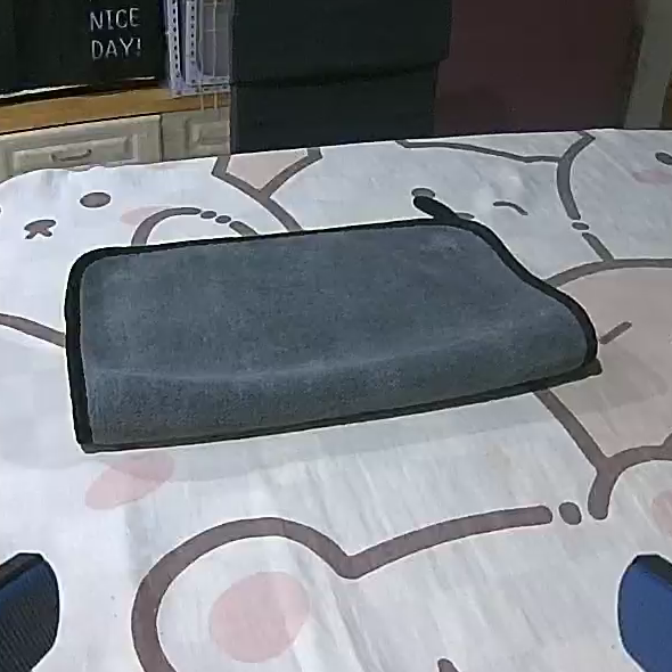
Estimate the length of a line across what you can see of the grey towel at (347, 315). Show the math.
Actual size ≈ 30.4 cm
Opposite edges: (69, 359), (547, 284)
Size in the image = √((547 − 69)² + (359 − 284)²) = 484 px
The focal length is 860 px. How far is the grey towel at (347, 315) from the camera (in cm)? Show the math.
Distance = focal length × actual size / size in the image = 860 × 30.4 / 484 = 54.0 cm
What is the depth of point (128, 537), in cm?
39.3
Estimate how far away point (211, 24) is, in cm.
204.5
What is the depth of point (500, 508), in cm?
42.4
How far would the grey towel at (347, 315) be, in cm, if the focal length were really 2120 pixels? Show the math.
Distance = focal length × actual size / size in the image = 2120 × 30.4 / 484 = 133.2 cm
